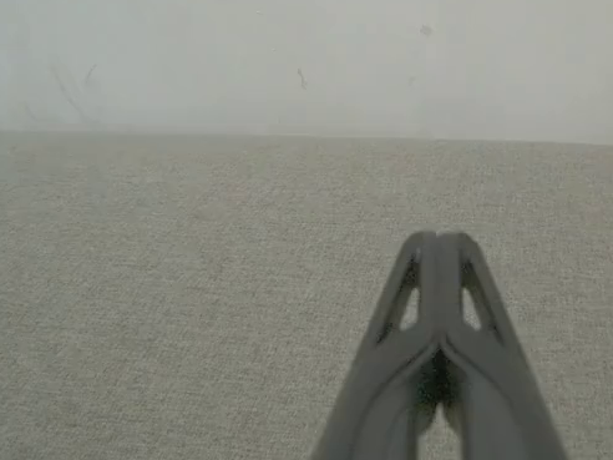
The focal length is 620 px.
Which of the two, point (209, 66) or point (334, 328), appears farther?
point (209, 66)

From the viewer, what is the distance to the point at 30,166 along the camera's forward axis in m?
0.49

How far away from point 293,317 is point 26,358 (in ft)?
0.37

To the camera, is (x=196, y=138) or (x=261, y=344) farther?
(x=196, y=138)

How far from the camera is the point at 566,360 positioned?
23.7 centimetres

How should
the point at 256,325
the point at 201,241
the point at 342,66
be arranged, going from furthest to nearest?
the point at 342,66
the point at 201,241
the point at 256,325

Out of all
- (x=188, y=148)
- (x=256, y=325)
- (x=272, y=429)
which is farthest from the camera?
(x=188, y=148)

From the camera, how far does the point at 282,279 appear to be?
30.9 cm

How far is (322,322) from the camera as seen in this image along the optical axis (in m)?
0.28

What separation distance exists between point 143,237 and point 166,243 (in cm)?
1.6

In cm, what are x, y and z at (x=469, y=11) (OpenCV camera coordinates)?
(13.8, -18.8, 51.0)

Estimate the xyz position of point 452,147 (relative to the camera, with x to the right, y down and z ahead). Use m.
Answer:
(0.103, -0.059, 0.427)

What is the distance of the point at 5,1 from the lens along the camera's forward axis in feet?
2.23

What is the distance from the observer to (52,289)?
33.2cm

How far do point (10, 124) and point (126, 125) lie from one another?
15.1 cm

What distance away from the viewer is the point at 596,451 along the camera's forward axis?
203 millimetres

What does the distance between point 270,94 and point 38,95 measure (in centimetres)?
27.2

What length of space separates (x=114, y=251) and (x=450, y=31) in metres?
0.34

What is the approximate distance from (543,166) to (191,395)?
10.06 inches

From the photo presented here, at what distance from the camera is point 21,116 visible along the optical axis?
76.2 cm

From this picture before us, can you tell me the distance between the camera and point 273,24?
23.03 inches

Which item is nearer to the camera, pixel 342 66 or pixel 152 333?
pixel 152 333

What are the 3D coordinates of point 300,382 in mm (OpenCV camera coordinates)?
(-1, 61, 256)
